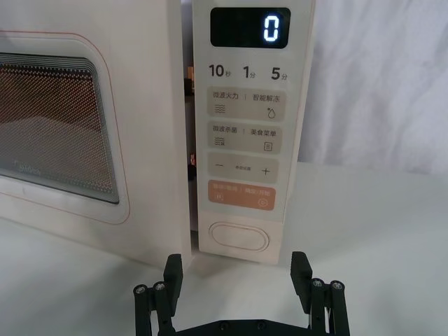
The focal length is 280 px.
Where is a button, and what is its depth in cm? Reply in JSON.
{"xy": [239, 236], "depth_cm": 26.1}
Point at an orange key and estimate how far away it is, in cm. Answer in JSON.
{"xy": [241, 197], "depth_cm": 24.1}
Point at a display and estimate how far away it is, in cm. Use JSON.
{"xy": [249, 27], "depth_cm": 18.1}
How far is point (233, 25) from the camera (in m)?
0.183
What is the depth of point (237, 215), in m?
0.250
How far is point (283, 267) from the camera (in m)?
0.285
